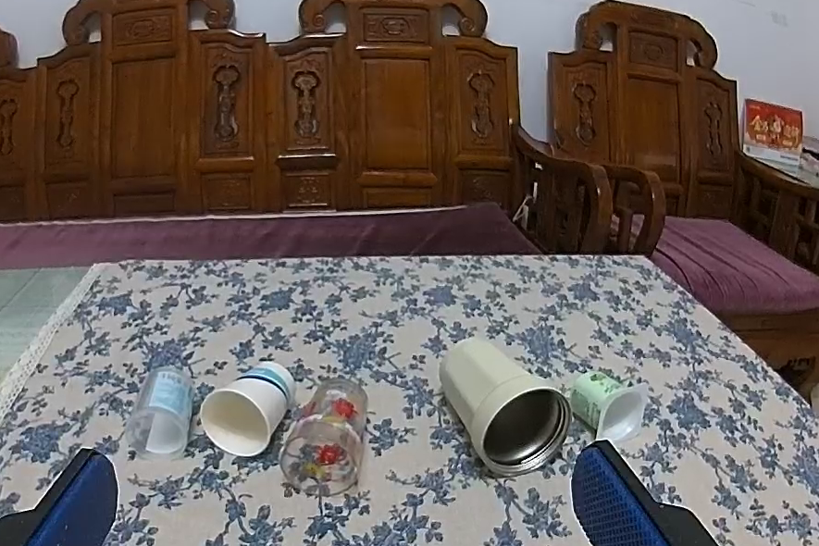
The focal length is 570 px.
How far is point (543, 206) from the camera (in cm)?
130.7
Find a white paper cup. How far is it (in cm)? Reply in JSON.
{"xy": [241, 415], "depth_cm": 49.7}
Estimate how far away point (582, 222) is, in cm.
108.1
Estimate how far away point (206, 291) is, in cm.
81.7
